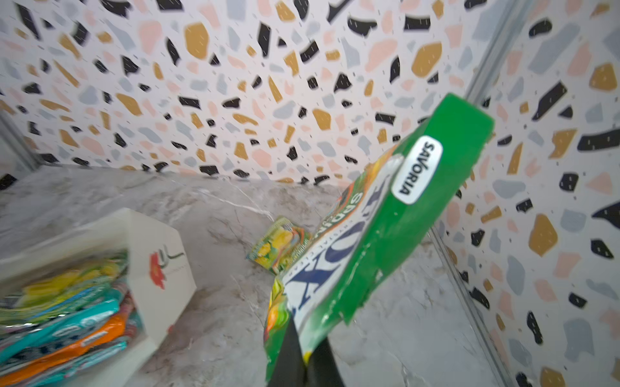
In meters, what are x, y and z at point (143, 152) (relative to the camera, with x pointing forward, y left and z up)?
(0.650, 0.488, 0.113)

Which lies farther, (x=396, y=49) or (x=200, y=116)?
(x=200, y=116)

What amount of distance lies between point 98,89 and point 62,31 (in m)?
0.113

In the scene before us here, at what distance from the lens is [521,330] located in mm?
370

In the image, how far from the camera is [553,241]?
338mm

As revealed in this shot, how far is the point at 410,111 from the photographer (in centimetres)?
53.6

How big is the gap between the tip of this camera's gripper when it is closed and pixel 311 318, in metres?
0.027

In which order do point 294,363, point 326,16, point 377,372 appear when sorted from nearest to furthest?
point 294,363 → point 377,372 → point 326,16

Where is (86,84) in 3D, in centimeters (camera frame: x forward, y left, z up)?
(53.4, 54.1, 25.0)

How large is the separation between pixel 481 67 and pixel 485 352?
517mm

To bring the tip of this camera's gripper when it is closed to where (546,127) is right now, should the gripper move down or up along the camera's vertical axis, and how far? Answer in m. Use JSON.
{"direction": "up", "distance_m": 0.153}

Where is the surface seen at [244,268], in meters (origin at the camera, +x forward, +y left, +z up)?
(0.448, 0.126, -0.148)

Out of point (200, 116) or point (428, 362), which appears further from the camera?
point (200, 116)

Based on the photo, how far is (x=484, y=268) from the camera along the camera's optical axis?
1.493 ft

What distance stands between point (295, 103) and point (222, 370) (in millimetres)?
518

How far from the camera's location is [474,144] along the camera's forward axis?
6.7cm

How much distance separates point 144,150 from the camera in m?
0.645

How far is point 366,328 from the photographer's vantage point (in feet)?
1.233

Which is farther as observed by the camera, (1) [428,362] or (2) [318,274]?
(1) [428,362]

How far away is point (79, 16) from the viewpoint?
0.451 m

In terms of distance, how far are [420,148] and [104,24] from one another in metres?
0.685

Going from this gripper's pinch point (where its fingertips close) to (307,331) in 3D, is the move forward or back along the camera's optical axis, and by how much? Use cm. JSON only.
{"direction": "back", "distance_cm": 2.5}

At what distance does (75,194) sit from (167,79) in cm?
38.2

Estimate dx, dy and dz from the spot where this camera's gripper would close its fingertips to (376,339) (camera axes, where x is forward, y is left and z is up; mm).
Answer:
(271, -120, -182)

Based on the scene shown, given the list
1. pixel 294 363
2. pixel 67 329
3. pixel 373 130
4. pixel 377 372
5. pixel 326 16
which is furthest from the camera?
pixel 373 130

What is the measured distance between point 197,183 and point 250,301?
377 millimetres

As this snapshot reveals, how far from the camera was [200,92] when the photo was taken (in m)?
0.536
